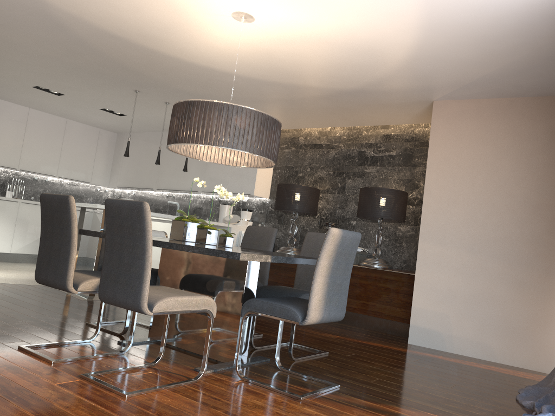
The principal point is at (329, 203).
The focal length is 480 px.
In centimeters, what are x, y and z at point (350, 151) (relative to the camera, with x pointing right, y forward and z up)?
(29, 660, 72)

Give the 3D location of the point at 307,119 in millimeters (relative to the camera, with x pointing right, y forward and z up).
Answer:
(-304, 6348, 1117)

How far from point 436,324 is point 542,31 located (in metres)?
2.76

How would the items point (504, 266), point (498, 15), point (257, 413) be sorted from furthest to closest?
1. point (504, 266)
2. point (498, 15)
3. point (257, 413)

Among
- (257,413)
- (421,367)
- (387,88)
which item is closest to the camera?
(257,413)

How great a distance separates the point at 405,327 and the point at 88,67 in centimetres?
452

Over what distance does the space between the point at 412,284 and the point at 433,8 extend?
2905mm

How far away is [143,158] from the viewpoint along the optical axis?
28.0ft

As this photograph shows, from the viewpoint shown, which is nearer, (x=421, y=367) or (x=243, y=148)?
(x=243, y=148)

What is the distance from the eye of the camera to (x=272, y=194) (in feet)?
23.8

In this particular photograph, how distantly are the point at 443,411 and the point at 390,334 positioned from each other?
2453mm

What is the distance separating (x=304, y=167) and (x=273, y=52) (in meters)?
2.89

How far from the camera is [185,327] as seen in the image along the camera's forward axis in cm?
338

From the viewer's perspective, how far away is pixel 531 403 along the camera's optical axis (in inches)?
117

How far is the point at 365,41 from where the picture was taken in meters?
3.78

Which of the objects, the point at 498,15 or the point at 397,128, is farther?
the point at 397,128

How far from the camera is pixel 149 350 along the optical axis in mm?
3274

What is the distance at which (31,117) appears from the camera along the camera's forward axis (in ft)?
25.6

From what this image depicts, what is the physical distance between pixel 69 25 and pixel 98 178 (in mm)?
5164

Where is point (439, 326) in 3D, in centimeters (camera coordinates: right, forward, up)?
(106, 463, -120)

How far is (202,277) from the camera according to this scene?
3.36m

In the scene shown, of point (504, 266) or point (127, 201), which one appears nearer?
point (127, 201)

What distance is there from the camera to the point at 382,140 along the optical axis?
635 centimetres
